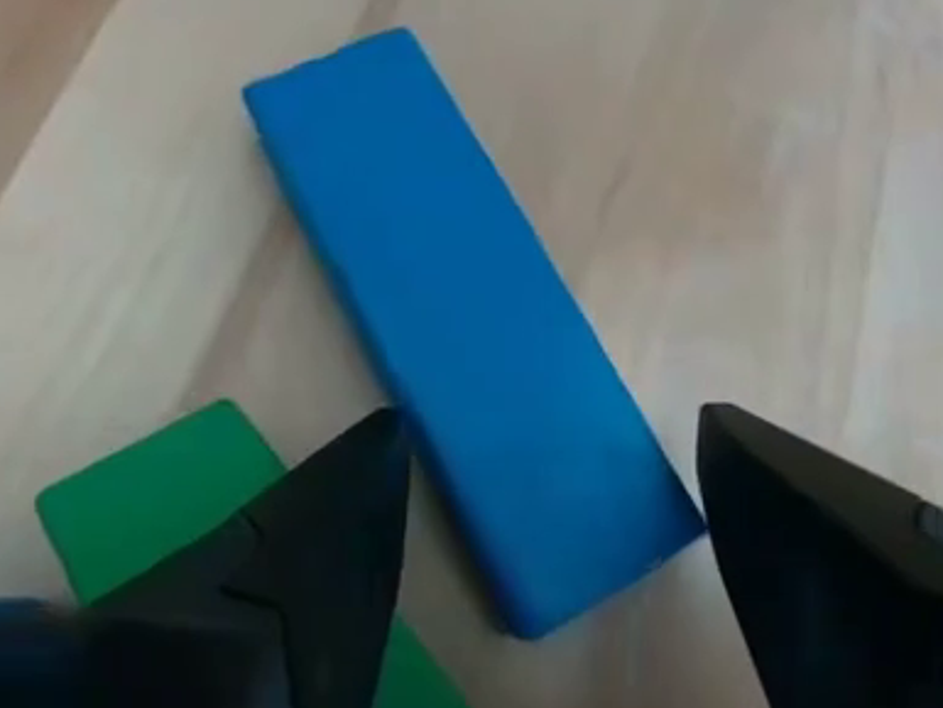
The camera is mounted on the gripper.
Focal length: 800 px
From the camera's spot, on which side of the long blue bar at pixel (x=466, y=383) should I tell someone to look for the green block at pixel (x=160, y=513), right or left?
left

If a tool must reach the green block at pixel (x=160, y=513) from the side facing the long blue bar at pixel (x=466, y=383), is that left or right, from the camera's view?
right

